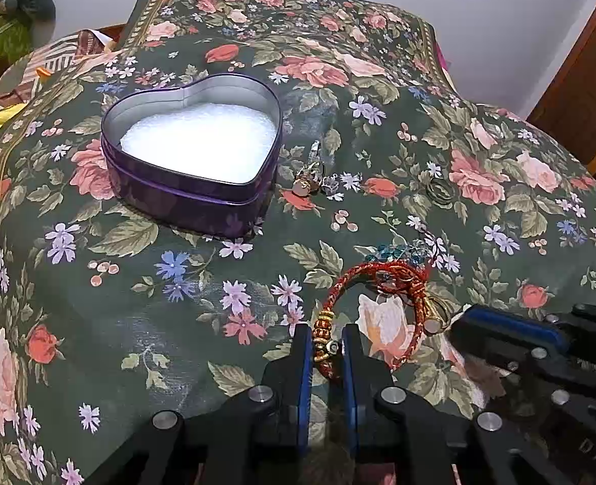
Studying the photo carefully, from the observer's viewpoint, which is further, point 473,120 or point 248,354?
point 473,120

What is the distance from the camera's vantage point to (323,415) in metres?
0.103

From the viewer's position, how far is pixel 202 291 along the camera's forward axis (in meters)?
0.122

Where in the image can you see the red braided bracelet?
[381, 308]

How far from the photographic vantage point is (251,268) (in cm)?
13.6

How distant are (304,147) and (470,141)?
156mm

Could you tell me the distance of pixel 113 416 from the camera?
8.3 centimetres

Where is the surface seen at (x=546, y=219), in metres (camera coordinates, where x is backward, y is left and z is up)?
(-0.182, -0.188, 0.020)

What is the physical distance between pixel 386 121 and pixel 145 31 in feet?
1.453

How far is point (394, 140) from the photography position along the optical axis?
211 millimetres

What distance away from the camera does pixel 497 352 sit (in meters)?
0.106

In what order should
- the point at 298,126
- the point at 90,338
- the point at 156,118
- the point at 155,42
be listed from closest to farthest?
the point at 90,338
the point at 156,118
the point at 298,126
the point at 155,42

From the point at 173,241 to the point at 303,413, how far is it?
0.097 meters

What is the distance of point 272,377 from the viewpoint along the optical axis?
88mm

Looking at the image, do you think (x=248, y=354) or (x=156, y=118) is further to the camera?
(x=156, y=118)

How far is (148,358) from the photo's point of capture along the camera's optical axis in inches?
3.84

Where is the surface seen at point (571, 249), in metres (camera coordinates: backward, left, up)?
(-0.157, -0.191, -0.002)

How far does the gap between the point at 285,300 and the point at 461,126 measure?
8.90 inches
